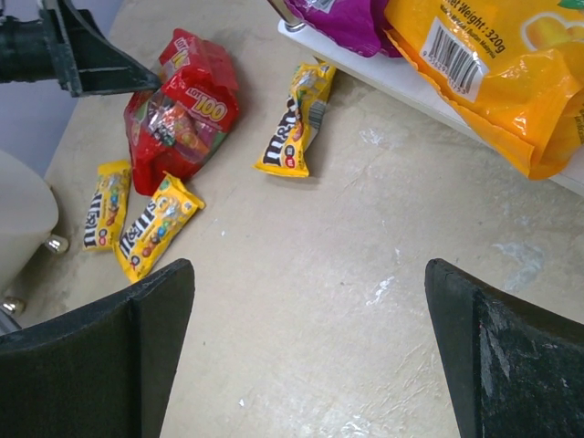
(1) Estimate the distance from the camera to point (341, 122). Give it in centimeters.
Solution: 37.3 cm
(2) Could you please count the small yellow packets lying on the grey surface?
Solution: Three small yellow packets
(3) what is distance of point (388, 299) to the camera
Give it in centimeters.
Solution: 29.7 cm
(4) distance from camera to the orange bag at pixel (514, 82)? Give it in centimeters.
Solution: 17.4 cm
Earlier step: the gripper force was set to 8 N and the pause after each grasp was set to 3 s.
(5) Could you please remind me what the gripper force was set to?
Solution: 8 N
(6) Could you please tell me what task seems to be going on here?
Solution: A robot seems to be picking up or sorting packaged goods.
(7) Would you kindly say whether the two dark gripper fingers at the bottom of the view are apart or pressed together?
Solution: The two gripper fingers are apart, with a wide gap between them.
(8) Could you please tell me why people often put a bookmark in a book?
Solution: A bookmark helps them find the page where they stopped reading.
(9) How far does the camera sit from point (282, 408)? Give it in centimeters.
Solution: 32.1 cm
